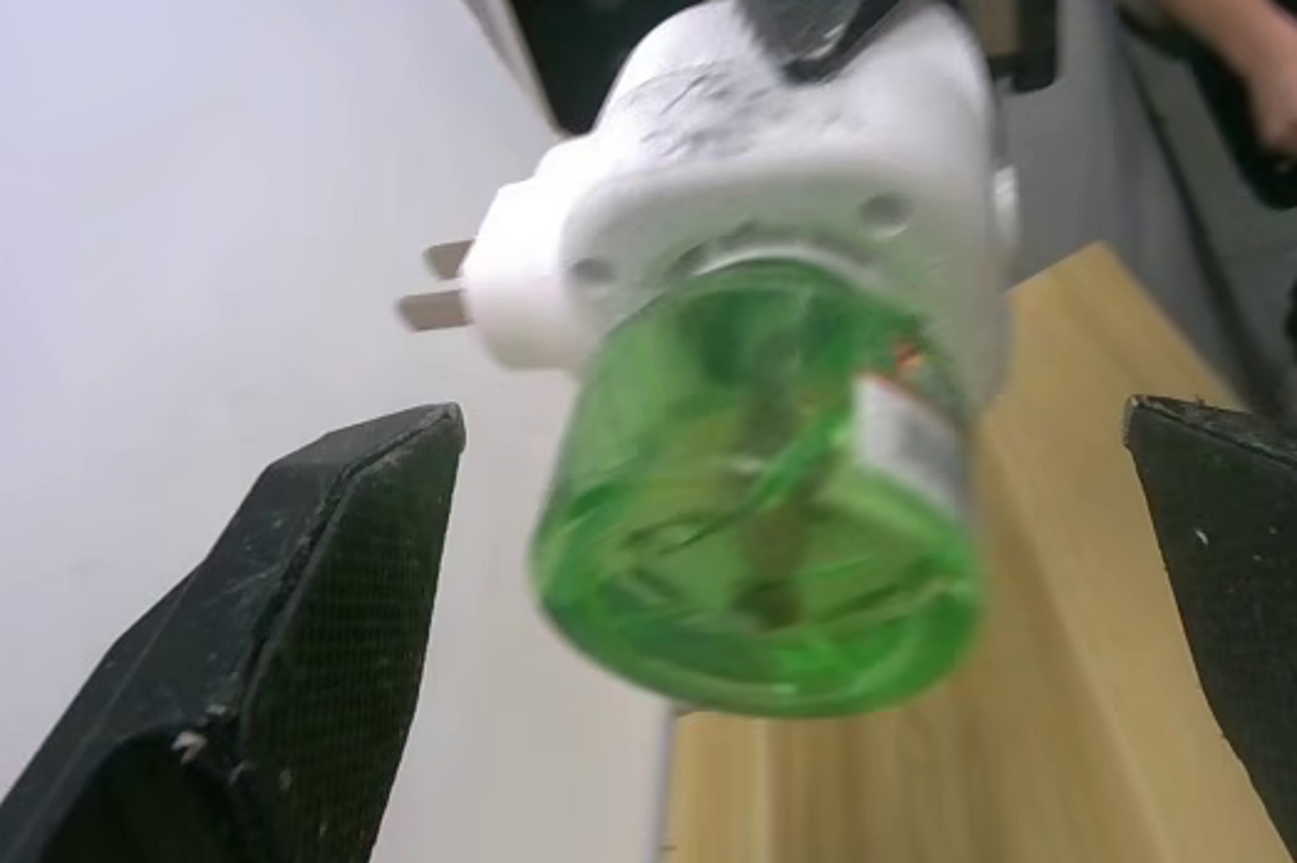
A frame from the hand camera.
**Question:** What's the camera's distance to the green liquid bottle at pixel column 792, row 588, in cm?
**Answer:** The depth is 9.4 centimeters.

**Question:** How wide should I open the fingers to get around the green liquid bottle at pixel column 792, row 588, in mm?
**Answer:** 40 millimeters, roughly.

